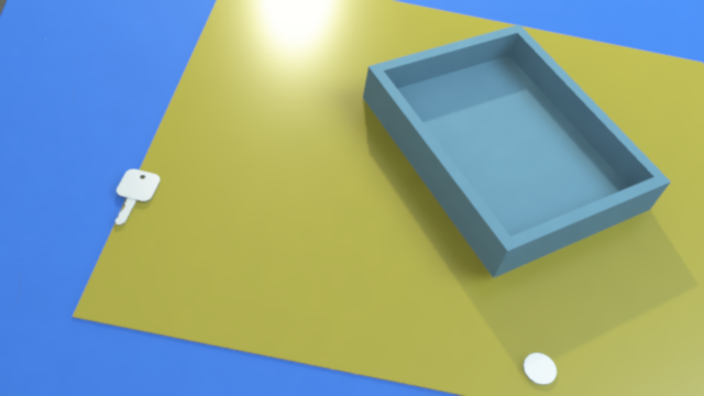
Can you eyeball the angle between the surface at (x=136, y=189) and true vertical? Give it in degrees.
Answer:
~90°.
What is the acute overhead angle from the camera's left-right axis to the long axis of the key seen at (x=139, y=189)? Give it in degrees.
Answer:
~78°.
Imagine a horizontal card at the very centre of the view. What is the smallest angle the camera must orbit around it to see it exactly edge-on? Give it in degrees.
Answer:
~52°.
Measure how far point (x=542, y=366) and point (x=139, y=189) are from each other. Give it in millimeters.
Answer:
~289 mm.
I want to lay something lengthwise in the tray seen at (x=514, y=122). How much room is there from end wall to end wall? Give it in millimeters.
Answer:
~167 mm.
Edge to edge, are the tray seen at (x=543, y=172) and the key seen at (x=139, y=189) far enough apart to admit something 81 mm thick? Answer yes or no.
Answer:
Yes.
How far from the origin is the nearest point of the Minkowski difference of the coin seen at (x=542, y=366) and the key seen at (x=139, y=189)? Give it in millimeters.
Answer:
~267 mm.
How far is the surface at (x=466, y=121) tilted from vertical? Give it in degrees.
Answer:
~90°.
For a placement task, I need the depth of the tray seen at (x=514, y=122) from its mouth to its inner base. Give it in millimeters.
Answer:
~25 mm.
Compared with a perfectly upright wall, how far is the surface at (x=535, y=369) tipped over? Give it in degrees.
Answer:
~90°.
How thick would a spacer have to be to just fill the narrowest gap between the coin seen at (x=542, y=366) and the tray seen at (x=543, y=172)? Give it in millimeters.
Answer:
~58 mm.
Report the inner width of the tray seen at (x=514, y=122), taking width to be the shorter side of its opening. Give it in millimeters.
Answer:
~130 mm.
